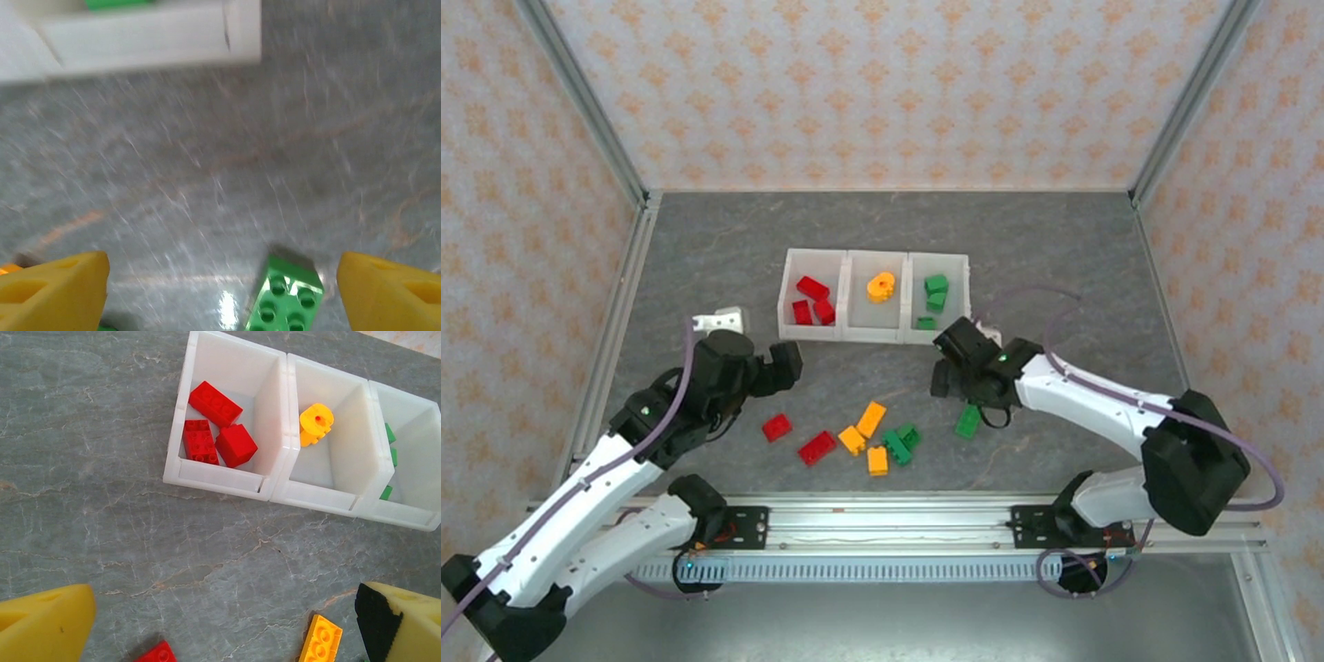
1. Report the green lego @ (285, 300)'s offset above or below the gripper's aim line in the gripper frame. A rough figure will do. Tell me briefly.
6 cm down in the tool frame.
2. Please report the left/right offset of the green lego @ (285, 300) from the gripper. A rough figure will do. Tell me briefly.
Just about 3 cm right.
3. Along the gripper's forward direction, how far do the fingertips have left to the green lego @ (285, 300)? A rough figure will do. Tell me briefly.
That'd be 3 cm.
